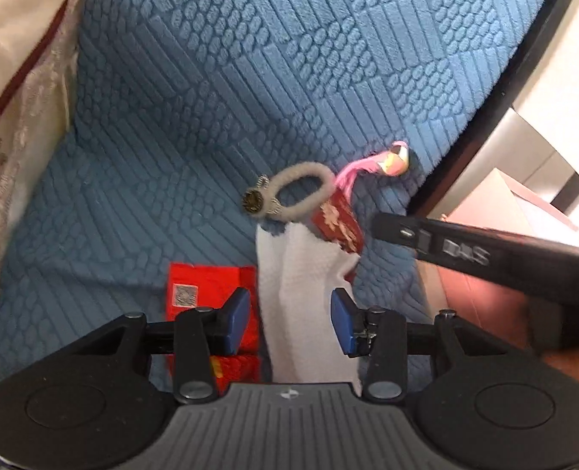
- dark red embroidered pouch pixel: x=341, y=226
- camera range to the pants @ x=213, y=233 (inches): Not in frame.
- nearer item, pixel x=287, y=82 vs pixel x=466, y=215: pixel x=287, y=82
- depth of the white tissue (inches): 8.3
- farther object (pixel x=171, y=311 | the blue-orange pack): Not in this picture.
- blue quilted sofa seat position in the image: x=129, y=226
